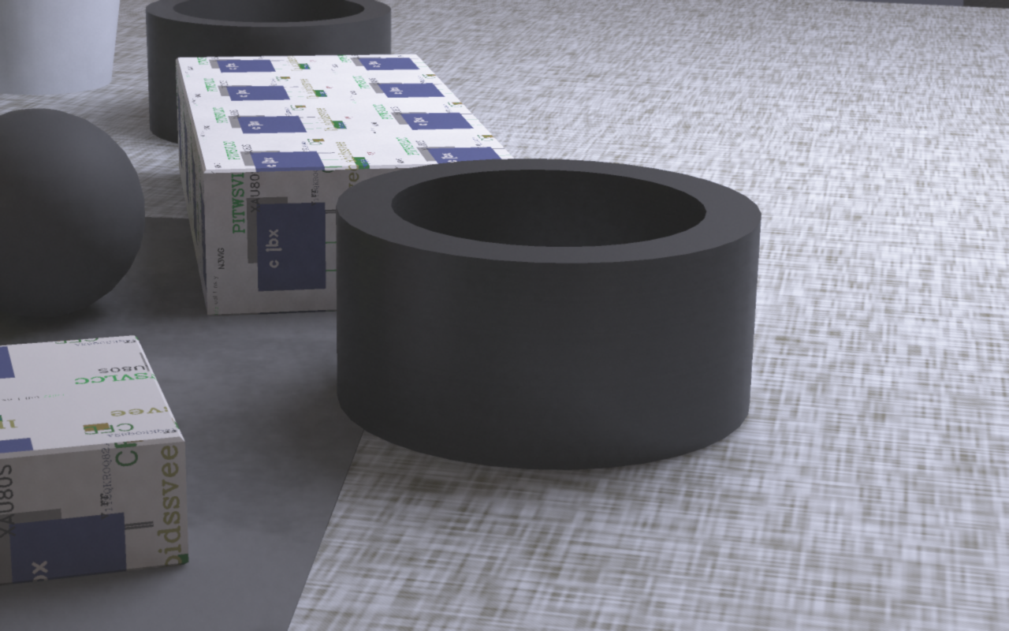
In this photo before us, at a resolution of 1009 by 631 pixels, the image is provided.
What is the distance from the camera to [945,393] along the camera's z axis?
1.590 ft

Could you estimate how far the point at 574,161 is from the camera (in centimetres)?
50.9

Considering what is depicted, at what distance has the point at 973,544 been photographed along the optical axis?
396 mm

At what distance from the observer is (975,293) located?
57.1 centimetres

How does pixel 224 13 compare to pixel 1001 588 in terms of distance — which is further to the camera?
pixel 224 13

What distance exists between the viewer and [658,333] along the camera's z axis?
42.5cm

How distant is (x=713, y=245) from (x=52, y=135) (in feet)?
0.60

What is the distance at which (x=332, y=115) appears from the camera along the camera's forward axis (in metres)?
0.59

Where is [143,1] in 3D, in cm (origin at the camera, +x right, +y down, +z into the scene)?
(-20.8, -18.1, 110.4)

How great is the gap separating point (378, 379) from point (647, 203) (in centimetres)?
9.3

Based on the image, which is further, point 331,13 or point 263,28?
point 331,13

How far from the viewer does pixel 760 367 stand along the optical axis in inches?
19.73

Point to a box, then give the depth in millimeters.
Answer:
[298,162], 529 millimeters

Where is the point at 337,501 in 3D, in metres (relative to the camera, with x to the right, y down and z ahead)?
(-0.036, 0.040, 0.411)

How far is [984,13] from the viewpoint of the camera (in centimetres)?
112.7

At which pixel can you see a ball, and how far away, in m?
[64, 213], 0.498 m

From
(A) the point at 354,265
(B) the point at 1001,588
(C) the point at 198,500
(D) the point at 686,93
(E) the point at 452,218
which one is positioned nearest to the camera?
(B) the point at 1001,588

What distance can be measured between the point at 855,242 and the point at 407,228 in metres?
0.23

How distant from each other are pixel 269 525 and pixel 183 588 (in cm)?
3.3
